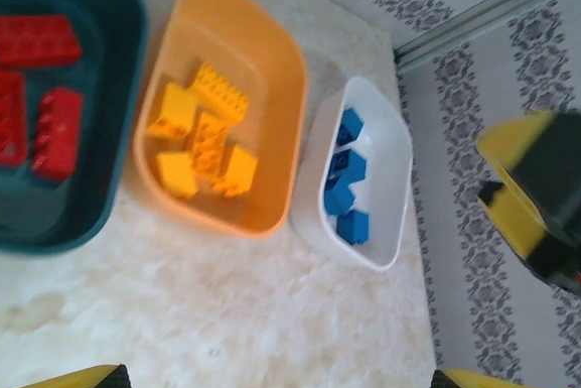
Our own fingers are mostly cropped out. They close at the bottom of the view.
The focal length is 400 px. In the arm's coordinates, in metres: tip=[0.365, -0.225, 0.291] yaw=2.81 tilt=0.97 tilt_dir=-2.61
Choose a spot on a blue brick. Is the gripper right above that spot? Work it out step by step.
Blue brick: pixel (351, 224)
Spot straight below the gripper: (22, 347)
Error right in the image ≈ 0.352 m
Error up in the image ≈ 0.154 m
Image right, in the arm's axes = (cos(yaw), sin(yaw)) = (cos(2.81), sin(2.81)) = (-0.946, 0.326)
Image up, in the arm's axes = (-sin(yaw), cos(yaw)) = (-0.326, -0.946)
Move = error right * image right + error up * image up = 0.352 * (-0.946, 0.326) + 0.154 * (-0.326, -0.946) = (-0.383, -0.031) m
Target = tip + move = (0.365, -0.225) + (-0.383, -0.031) = (-0.018, -0.256) m
Distance to move = sqrt((-0.383)^2 + (-0.031)^2) = 0.384 m
Lined up (within 0.02 m)? 0.384 >= 0.02, so no
